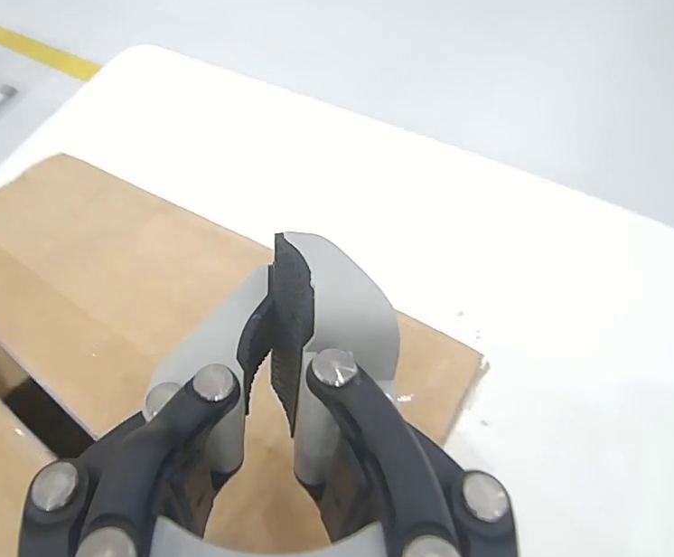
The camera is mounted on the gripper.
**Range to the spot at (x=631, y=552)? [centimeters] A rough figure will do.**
About 28 centimeters.

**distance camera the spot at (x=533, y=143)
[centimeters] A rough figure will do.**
About 116 centimeters.

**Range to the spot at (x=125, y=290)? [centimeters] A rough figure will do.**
About 22 centimeters.

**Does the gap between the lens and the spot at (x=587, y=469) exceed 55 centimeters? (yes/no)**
No.

